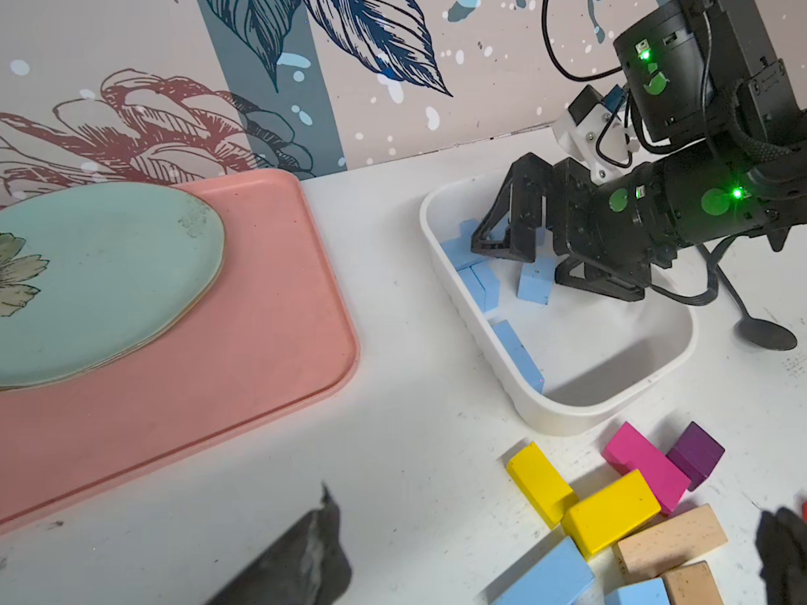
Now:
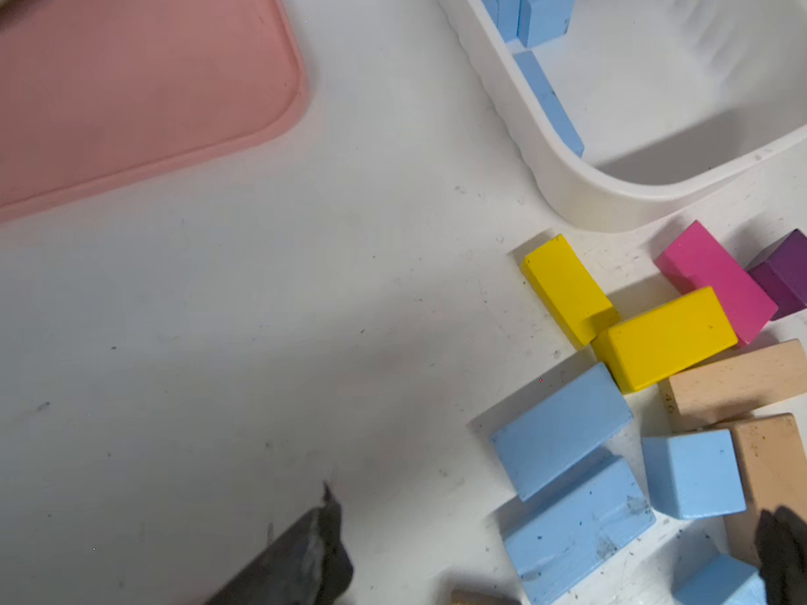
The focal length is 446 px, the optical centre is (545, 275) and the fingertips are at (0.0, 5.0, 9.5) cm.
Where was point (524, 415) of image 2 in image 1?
[514, 584]
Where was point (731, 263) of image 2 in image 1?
[653, 450]
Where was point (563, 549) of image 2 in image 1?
out of view
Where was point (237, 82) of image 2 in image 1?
[313, 356]
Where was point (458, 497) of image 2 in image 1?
out of view
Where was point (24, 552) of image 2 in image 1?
out of view
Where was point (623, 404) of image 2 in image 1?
[587, 568]
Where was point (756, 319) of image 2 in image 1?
[675, 491]
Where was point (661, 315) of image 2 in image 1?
[606, 494]
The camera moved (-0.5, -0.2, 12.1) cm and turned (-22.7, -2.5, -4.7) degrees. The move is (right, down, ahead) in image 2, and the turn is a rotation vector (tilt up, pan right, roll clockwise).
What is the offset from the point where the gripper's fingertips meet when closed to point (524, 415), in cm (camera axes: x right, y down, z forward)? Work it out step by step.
Match in image 1: (514, 584)
Lens distortion: small, but non-square pixels can throw off triangulation
Depth by eye ≈ 19.4 cm
Right of the camera ≈ -0.9 cm
Down from the camera ≈ 5.7 cm
From the fingertips = (right, down, depth) − fingertips = (-0.9, 5.7, 19.4) − (0.0, 5.0, 9.5) = (-0.9, 0.7, 9.9) cm
Is that point where the fingertips would close? no
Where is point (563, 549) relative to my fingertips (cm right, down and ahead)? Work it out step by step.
Match in image 1: out of view, so can't triangulate
Depth by eye ≈ 18.1 cm
Right of the camera ≈ 0.7 cm
Down from the camera ≈ 10.4 cm
From the fingertips = (right, down, depth) − fingertips = (0.7, 10.4, 18.1) − (0.0, 5.0, 9.5) = (0.7, 5.4, 8.6) cm
Is that point where the fingertips would close? no
